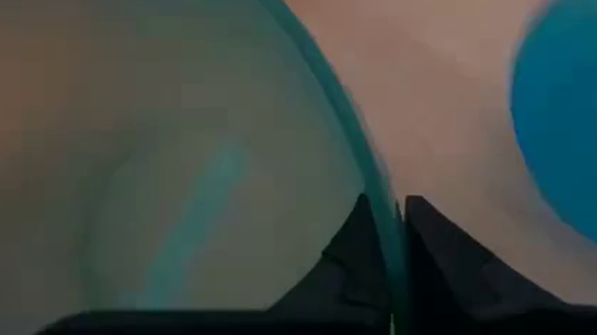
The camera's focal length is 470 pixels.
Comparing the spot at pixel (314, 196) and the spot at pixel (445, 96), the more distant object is the spot at pixel (445, 96).
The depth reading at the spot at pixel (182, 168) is 0.16 m.
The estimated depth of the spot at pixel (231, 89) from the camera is 0.14 m.
